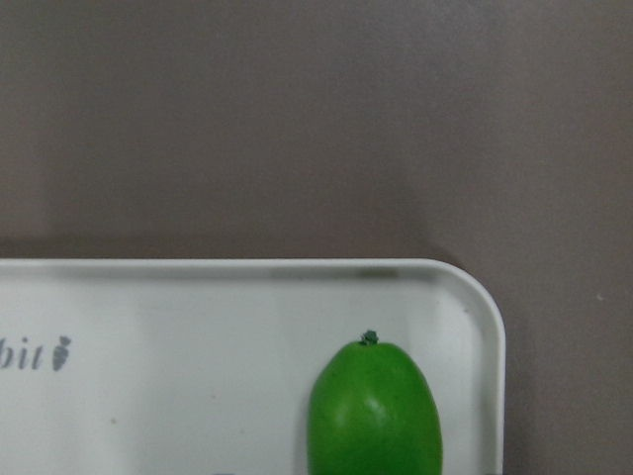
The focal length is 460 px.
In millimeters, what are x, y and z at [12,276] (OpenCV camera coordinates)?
(-140, 19, 209)

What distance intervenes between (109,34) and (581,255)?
0.737 ft

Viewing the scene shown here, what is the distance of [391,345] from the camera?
18.8 centimetres

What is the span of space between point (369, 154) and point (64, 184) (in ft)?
0.450

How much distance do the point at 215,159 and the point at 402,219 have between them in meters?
0.086

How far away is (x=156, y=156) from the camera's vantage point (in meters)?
0.202

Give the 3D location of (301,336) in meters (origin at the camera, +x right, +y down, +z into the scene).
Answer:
(-0.007, 0.045, 0.202)

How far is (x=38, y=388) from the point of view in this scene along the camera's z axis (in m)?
0.213

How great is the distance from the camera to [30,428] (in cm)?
21.5

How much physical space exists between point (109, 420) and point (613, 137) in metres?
0.254

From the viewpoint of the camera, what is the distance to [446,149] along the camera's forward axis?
0.636 feet

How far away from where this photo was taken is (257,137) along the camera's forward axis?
19.9 centimetres

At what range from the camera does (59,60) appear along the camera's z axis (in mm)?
202

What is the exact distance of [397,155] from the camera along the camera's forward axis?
19.5 centimetres

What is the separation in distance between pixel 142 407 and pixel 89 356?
0.111 feet

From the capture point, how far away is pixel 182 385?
208 millimetres

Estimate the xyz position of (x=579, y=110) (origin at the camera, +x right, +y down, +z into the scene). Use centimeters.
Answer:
(10.8, -5.2, 18.9)

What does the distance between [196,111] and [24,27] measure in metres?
0.086
